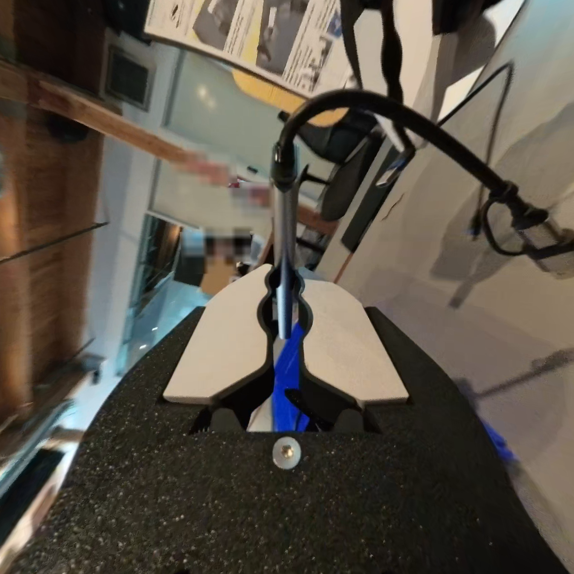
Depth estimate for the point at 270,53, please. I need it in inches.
Approx. 17.0 inches
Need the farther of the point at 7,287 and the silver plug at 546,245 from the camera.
The point at 7,287
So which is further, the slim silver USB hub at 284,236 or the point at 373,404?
The slim silver USB hub at 284,236
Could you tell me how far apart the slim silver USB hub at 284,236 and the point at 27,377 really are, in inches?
Approx. 204.4 inches
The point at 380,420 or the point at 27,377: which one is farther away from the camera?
The point at 27,377
